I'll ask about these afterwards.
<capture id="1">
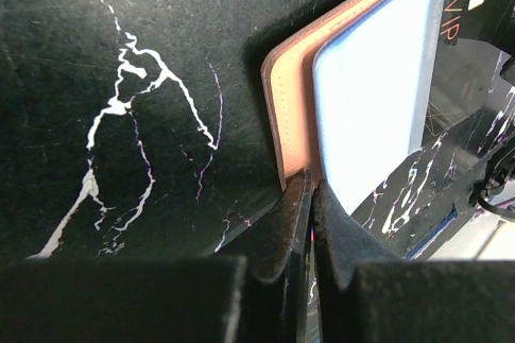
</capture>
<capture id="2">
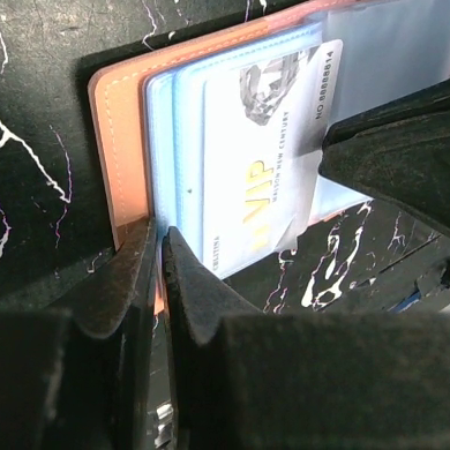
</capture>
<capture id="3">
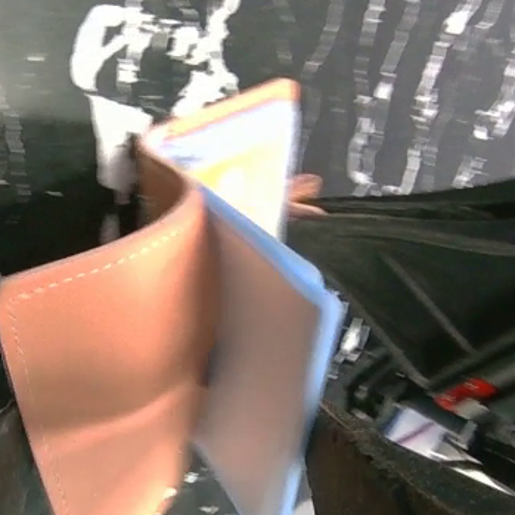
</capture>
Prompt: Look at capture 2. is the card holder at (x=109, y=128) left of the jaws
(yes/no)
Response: Yes

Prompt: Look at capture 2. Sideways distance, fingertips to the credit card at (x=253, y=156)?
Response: Right 31mm

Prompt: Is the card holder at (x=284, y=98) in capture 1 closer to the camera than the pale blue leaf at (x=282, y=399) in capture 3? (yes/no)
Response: Yes

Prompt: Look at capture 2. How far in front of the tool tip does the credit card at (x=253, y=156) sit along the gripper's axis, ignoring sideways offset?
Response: About 21mm

